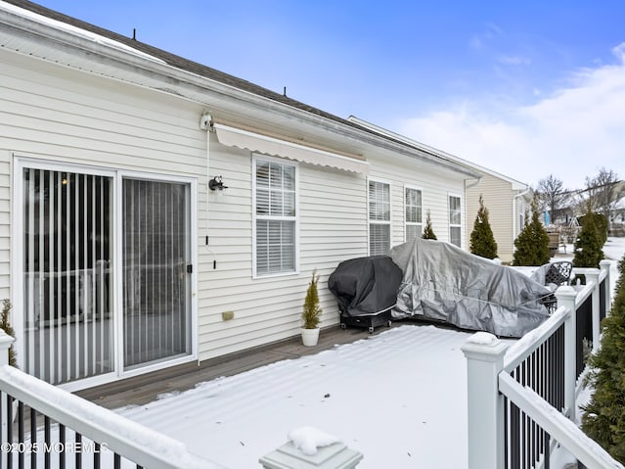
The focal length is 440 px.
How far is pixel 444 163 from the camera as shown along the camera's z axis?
9.51 metres

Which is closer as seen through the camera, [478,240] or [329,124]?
[329,124]

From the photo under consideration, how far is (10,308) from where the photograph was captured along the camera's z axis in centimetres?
334

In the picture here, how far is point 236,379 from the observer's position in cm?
431

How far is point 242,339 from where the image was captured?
17.3ft

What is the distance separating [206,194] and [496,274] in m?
4.27

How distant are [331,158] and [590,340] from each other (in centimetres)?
392

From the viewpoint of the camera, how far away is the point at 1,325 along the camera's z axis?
317 cm

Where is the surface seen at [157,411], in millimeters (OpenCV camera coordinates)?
(-1235, 1415, 3480)

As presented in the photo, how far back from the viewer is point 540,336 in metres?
2.46

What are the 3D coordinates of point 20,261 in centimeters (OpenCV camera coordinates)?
(-229, 21, 342)

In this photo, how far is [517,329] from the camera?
5989 mm

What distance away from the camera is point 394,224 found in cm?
853

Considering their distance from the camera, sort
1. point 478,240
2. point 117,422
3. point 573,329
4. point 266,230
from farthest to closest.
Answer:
point 478,240
point 266,230
point 573,329
point 117,422

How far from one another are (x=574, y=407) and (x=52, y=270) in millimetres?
4339

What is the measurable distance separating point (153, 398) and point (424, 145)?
14194 millimetres

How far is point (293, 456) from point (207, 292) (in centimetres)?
400

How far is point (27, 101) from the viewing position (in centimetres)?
349

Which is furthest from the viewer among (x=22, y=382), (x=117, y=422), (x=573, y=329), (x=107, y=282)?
(x=107, y=282)

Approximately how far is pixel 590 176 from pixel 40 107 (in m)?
44.7

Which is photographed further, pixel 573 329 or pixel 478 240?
pixel 478 240

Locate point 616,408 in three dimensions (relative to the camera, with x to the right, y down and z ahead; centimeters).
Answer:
(142, 81, 203)

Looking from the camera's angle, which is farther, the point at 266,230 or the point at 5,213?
the point at 266,230
